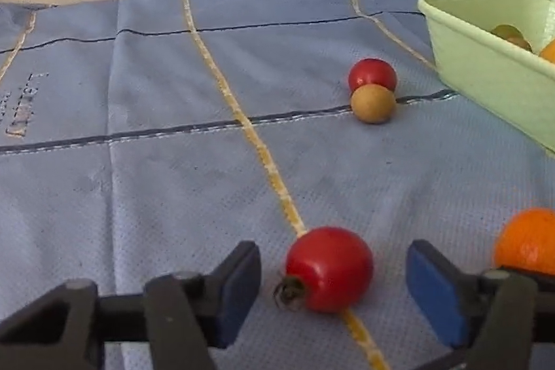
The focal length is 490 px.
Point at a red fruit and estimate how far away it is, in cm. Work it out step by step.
Pixel: (329, 268)
Edge pixels: (307, 232), (355, 304)
Span in the image = √((355 − 307)² + (304 − 232)²) = 87 px
True span ≈ 2.8 cm
Depth = focal length × true span ÷ span in the image = 490 × 2.8 ÷ 87 = 15.8 cm
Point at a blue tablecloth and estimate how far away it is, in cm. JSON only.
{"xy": [67, 160], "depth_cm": 21.1}
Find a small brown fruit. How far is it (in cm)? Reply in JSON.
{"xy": [373, 105], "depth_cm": 26.0}
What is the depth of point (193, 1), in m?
0.431
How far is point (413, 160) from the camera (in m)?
0.241
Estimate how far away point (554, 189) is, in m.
0.232
